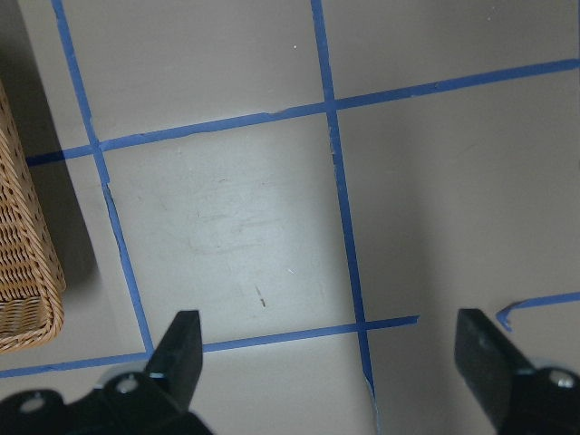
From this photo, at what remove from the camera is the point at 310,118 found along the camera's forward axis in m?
0.413

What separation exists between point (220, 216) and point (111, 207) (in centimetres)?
11.4

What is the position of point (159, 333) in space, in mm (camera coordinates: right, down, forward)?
(-153, 131, 473)

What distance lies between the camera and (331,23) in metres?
0.392

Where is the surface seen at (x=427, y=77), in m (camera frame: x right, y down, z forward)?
(0.123, -0.131, 0.401)

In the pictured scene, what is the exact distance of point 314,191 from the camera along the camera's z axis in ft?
1.411

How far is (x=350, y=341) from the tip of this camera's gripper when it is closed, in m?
0.328

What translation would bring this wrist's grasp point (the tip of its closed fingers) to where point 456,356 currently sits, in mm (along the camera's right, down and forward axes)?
(43, 9, -15)

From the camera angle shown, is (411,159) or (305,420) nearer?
(411,159)

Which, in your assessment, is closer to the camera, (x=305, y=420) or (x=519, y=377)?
(x=519, y=377)

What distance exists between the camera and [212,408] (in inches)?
19.42

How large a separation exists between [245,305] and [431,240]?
210mm

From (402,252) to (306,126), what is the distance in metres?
0.163

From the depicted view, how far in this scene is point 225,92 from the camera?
1.345 feet

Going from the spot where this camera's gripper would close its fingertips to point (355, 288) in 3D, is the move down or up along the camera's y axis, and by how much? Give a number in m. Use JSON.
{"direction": "down", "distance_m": 0.039}

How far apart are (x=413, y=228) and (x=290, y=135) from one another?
158mm

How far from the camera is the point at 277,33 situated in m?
0.396

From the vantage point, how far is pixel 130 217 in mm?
442

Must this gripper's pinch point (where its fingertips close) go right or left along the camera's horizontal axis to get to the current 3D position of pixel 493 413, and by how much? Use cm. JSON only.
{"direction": "right", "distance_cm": 4.2}

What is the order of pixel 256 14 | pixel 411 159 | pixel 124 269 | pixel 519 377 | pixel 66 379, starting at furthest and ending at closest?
pixel 66 379, pixel 124 269, pixel 411 159, pixel 256 14, pixel 519 377

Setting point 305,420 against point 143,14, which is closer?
point 143,14

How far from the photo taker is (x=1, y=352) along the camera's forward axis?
403mm

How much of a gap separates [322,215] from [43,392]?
35.2 cm

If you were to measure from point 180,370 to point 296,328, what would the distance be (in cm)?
35.8

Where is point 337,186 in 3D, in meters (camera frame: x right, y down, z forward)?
(0.041, -0.030, 0.428)

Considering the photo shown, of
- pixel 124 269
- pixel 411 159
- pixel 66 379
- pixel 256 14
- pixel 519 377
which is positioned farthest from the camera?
pixel 66 379

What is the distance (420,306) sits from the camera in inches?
17.94
